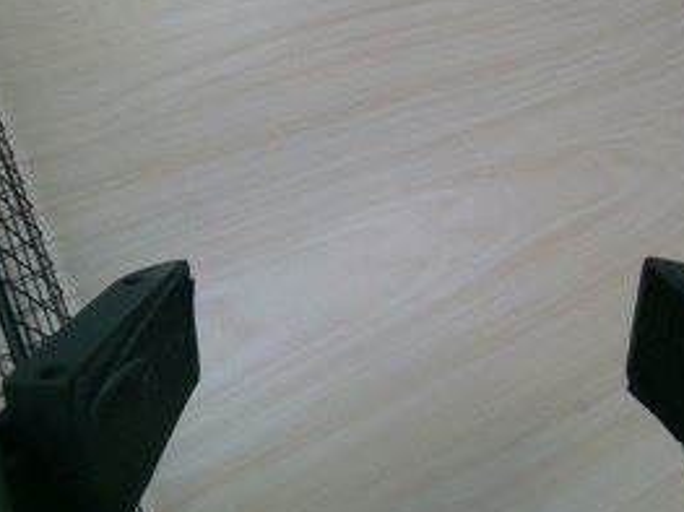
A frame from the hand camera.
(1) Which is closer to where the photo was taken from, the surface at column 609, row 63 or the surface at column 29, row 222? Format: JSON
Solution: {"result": "surface at column 29, row 222"}
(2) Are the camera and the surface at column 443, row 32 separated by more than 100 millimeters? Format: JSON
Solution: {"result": true}
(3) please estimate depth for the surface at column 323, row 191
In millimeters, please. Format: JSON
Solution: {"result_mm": 258}
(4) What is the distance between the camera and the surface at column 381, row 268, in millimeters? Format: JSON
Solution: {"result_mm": 251}
